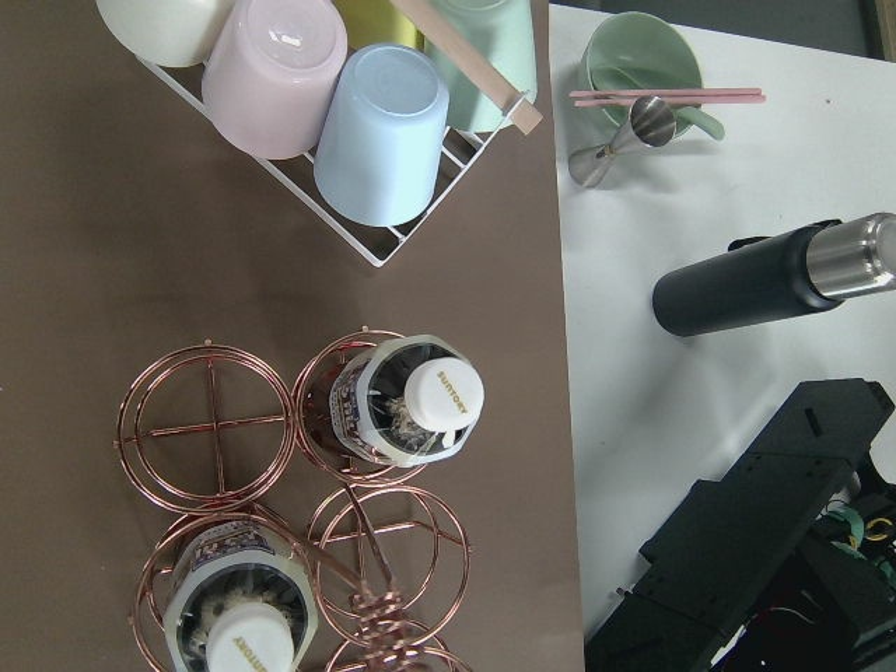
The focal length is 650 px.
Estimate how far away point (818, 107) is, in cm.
77.9
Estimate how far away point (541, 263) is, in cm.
52.9
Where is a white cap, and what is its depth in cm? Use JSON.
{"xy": [249, 640], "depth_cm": 23.0}
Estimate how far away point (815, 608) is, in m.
0.49
